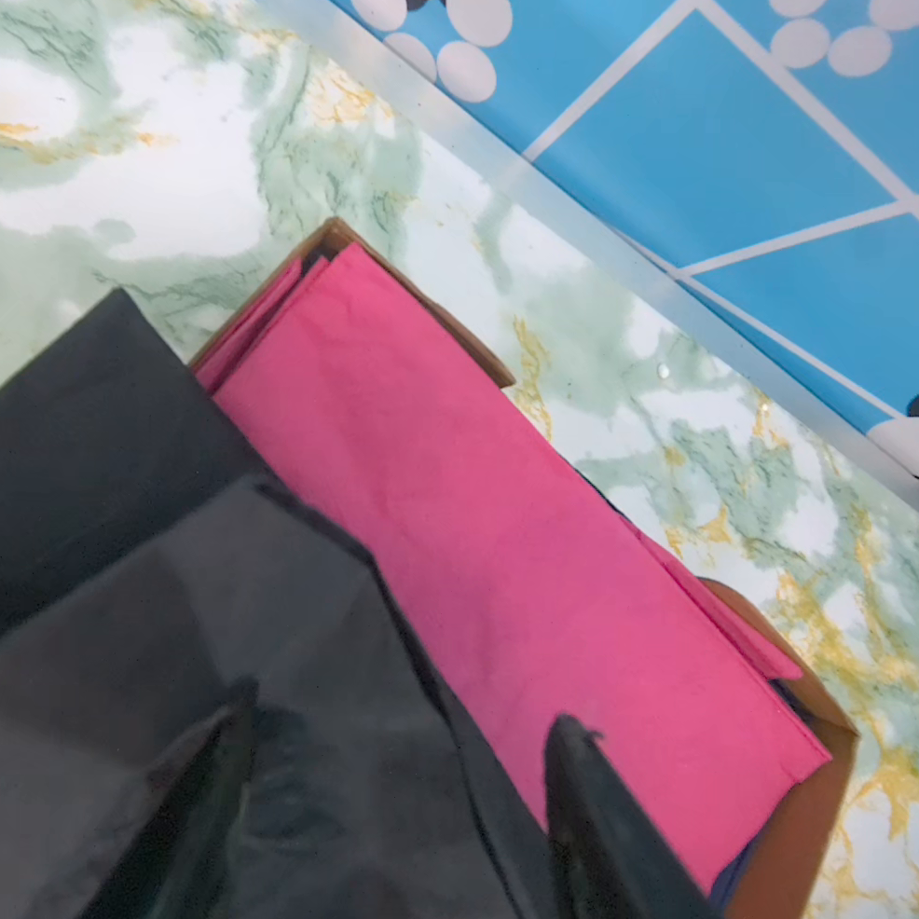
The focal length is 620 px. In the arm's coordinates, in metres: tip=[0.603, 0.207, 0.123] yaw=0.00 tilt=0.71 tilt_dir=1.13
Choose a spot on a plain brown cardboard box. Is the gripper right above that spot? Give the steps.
Plain brown cardboard box: at (779, 877)
Where the gripper would land: (268, 633)
Error right in the image ~ 0.144 m
Error up in the image ~ -0.064 m
Image right, in the arm's axes = (cos(yaw), sin(yaw)) = (cos(0.00), sin(0.00)) = (1.000, 0.000)
Image up, in the arm's axes = (-sin(yaw), cos(yaw)) = (0.000, 1.000)
Move = error right * image right + error up * image up = 0.144 * (1.000, 0.000) + (-0.064) * (0.000, 1.000) = (0.144, -0.064) m
Goal = tip + move = (0.603, 0.207) + (0.144, -0.064) = (0.747, 0.143) m
Distance to move = sqrt(0.144**2 + (-0.064)**2) = 0.158 m
Lined up (within 0.02 m)? 0.158 >= 0.02, so no
